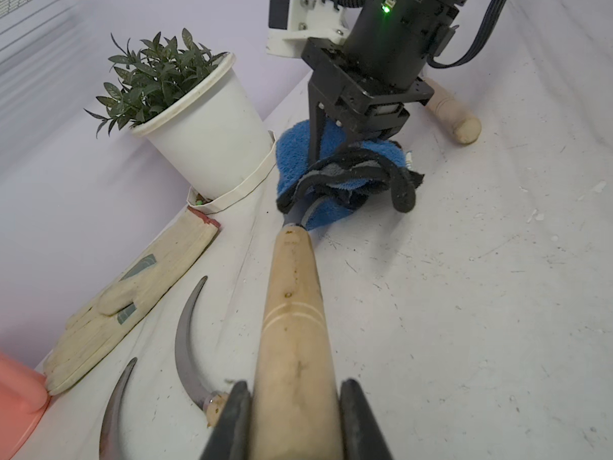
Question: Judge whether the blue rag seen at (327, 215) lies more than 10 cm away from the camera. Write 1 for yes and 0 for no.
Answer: 1

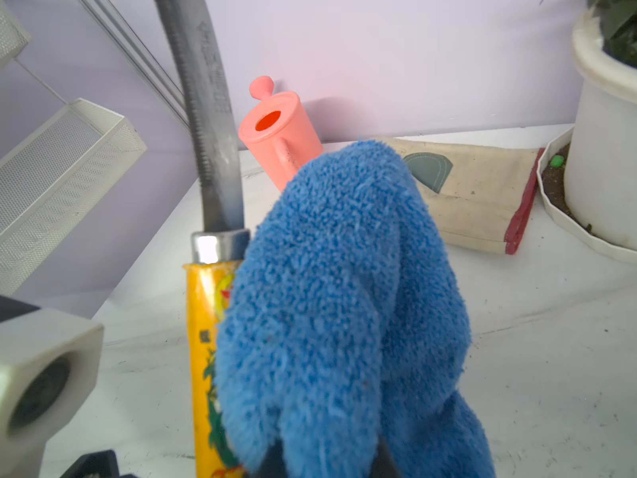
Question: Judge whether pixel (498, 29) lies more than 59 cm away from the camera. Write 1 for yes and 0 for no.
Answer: 0

